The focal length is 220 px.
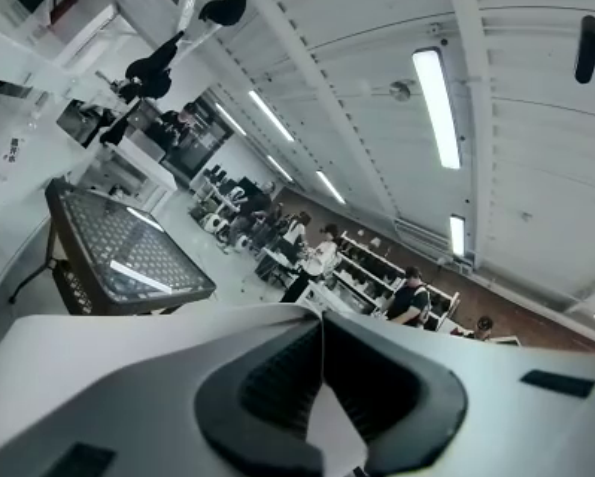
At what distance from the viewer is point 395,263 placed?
13.498 feet

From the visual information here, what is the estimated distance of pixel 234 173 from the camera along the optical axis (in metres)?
4.160

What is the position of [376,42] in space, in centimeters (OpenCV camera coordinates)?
(69.4, -173.5, 146.4)

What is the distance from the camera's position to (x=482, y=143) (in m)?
1.491

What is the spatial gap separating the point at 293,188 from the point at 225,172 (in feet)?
4.431

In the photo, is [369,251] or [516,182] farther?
[369,251]

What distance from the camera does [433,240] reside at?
11.511 feet

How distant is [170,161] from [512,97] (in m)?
4.982

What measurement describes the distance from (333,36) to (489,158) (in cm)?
197.2

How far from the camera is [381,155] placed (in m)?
2.856

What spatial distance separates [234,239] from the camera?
443.7 centimetres

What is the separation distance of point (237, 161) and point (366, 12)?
3381mm

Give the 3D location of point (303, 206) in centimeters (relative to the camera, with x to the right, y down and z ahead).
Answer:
(11.3, -62.0, 434.3)

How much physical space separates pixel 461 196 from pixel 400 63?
182.1cm

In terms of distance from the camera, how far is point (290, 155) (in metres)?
4.075

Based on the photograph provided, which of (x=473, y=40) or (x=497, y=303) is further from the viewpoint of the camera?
(x=497, y=303)

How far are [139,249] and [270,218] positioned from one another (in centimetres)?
352.7

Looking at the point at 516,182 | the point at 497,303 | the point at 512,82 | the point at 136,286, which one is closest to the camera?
the point at 136,286

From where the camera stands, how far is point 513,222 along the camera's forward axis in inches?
80.84

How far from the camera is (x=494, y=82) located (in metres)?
1.075

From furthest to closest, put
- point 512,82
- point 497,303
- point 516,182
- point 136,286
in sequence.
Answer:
point 497,303
point 516,182
point 512,82
point 136,286

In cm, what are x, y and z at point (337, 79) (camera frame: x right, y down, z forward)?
(45.2, -183.6, 217.4)
